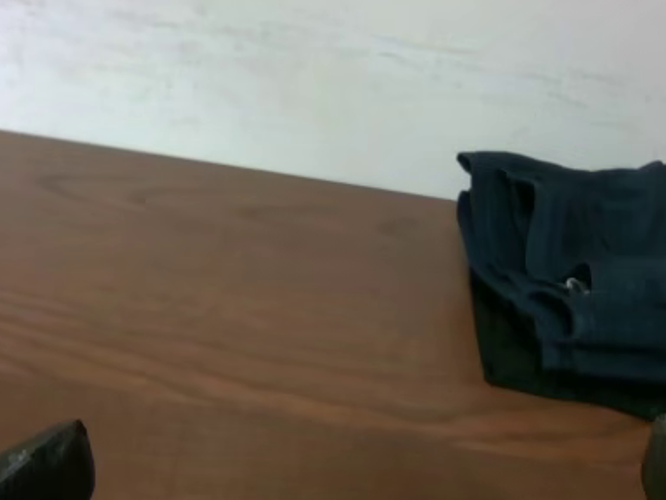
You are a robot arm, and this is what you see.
Query: From the wrist camera, does the navy fabric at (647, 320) show up left or right of the gripper? Return JSON.
Result: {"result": "right"}
Query: Given the gripper's current pointing direction, how far ahead of the fingertips is the navy fabric, in cm? Return JSON.
Result: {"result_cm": 22.6}
